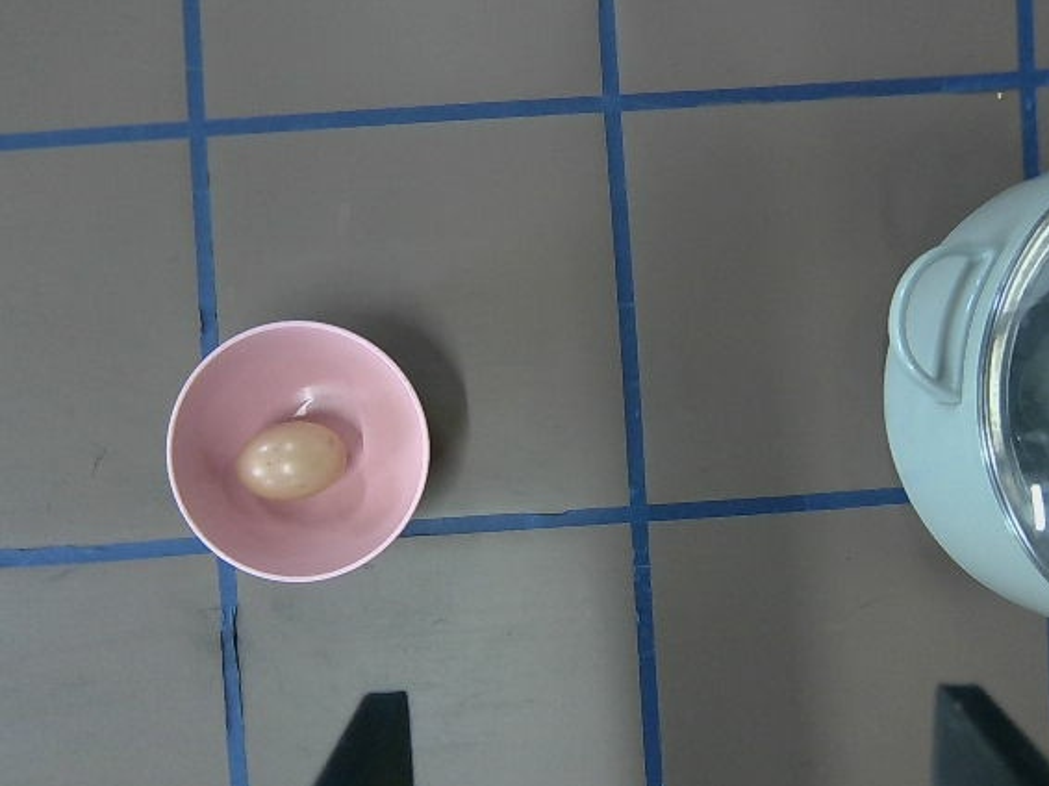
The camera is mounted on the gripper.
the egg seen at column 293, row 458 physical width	60 mm.
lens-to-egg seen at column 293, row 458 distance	467 mm.
